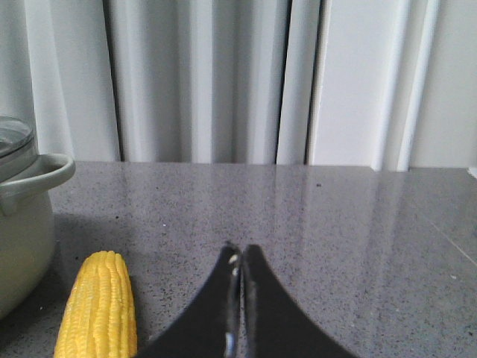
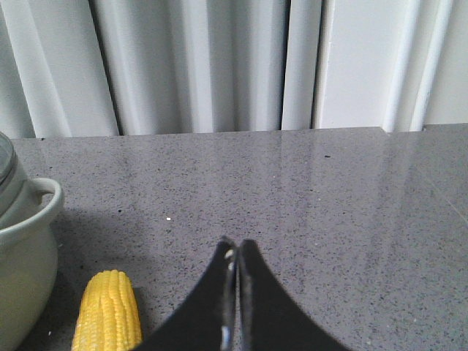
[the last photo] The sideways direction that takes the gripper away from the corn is right.
